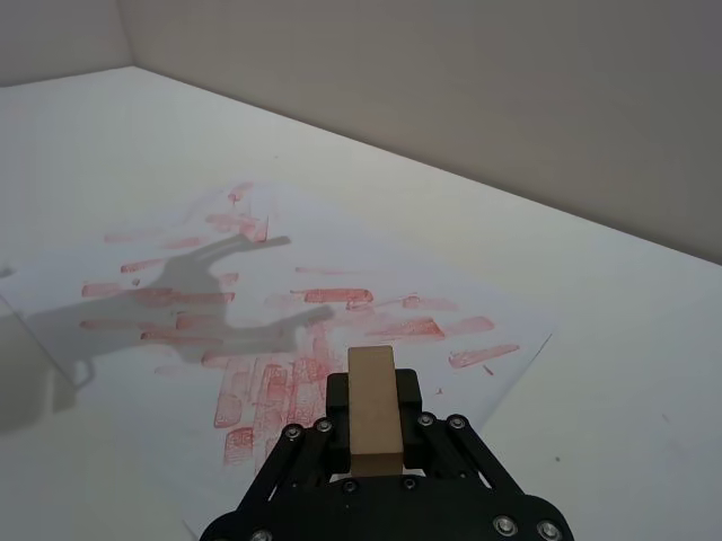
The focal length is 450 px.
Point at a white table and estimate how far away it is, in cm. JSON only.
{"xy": [632, 338], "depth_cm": 26.4}
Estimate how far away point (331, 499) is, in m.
0.105
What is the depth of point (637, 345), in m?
0.260
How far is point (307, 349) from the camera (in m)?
0.247
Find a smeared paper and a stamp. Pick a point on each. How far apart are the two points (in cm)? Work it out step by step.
Smeared paper: at (373, 258), depth ≈ 31.9 cm
Stamp: at (373, 435), depth ≈ 14.2 cm
Difference across the image ≈ 6.2 cm
Depth difference = 31.9 - 14.2 = 17.7 cm
Distance = √(difference across the image² + depth difference²) = √(6.2² + 17.7²) = 18.8 cm
